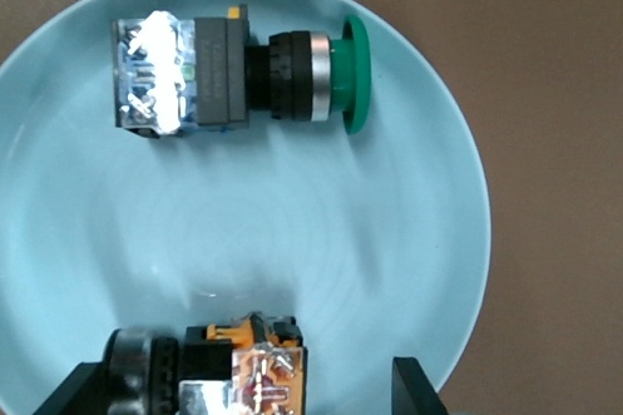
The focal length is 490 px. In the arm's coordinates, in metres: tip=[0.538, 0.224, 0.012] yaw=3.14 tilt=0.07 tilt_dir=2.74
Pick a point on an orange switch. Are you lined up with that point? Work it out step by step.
Orange switch: at (233, 381)
Spot straight below the gripper: (251, 369)
Gap right in the picture ≈ -0.005 m
Gap up in the picture ≈ 0.002 m
Picture right, in the arm's axes = (cos(yaw), sin(yaw)) = (cos(3.14), sin(3.14)) = (-1.000, 0.002)
Picture up, in the arm's axes = (-sin(yaw), cos(yaw)) = (-0.002, -1.000)
Move = gap right × picture right + gap up × picture up = -0.005 × (-1.000, 0.002) + 0.002 × (-0.002, -1.000) = (0.005, -0.002) m
Target = tip + move = (0.538, 0.224) + (0.005, -0.002) = (0.543, 0.222) m
Distance to move = √(0.005² + (-0.002)²) = 0.005 m
Lined up (within 0.02 m)? 0.005 < 0.02, so yes
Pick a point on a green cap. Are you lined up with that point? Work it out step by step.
Green cap: at (356, 75)
Spot straight below the gripper: (251, 369)
Gap right in the picture ≈ 0.035 m
Gap up in the picture ≈ 0.096 m
Picture right, in the arm's axes = (cos(yaw), sin(yaw)) = (cos(3.14), sin(3.14)) = (-1.000, 0.002)
Picture up, in the arm's axes = (-sin(yaw), cos(yaw)) = (-0.002, -1.000)
Move = gap right × picture right + gap up × picture up = 0.035 × (-1.000, 0.002) + 0.096 × (-0.002, -1.000) = (-0.035, -0.096) m
Target = tip + move = (0.538, 0.224) + (-0.035, -0.096) = (0.503, 0.128) m
Distance to move = √((-0.035)² + (-0.096)²) = 0.102 m
Lined up (within 0.02 m)? 0.102 ≥ 0.02, so no
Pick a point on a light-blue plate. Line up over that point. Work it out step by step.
Light-blue plate: at (3, 193)
Spot straight below the gripper: (251, 369)
Gap right in the picture ≈ -0.085 m
Gap up in the picture ≈ 0.061 m
Picture right, in the arm's axes = (cos(yaw), sin(yaw)) = (cos(3.14), sin(3.14)) = (-1.000, 0.002)
Picture up, in the arm's axes = (-sin(yaw), cos(yaw)) = (-0.002, -1.000)
Move = gap right × picture right + gap up × picture up = -0.085 × (-1.000, 0.002) + 0.061 × (-0.002, -1.000) = (0.085, -0.061) m
Target = tip + move = (0.538, 0.224) + (0.085, -0.061) = (0.623, 0.163) m
Distance to move = √(0.085² + (-0.061)²) = 0.105 m
Lined up to begin with (within 0.02 m)? 0.105 ≥ 0.02, so no
